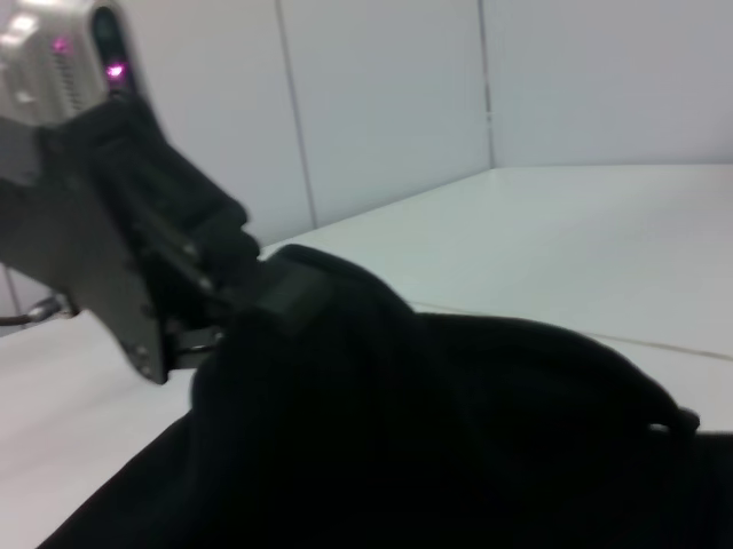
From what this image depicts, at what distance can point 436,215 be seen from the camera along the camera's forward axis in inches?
38.07

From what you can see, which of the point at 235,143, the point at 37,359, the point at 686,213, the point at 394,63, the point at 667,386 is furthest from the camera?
the point at 394,63

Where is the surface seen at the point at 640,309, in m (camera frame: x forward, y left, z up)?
(0.529, -0.202, -0.025)

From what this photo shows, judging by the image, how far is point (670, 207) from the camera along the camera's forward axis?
0.809 m

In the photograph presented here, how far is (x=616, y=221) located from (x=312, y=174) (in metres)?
0.430

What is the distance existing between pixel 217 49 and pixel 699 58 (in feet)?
2.112

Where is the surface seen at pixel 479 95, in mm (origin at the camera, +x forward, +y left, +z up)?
(1193, -182, 311)

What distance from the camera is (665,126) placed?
101.3 centimetres

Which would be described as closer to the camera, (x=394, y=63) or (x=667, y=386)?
(x=667, y=386)

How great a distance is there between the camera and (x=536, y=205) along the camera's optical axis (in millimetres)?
927

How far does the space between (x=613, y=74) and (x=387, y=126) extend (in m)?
0.343

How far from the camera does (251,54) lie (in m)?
0.916

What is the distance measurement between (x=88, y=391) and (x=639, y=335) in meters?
0.409

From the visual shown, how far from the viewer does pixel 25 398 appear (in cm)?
54.6

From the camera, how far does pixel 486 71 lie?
3.905 feet

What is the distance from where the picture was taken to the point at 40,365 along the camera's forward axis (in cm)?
61.6

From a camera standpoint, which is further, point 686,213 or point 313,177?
point 313,177
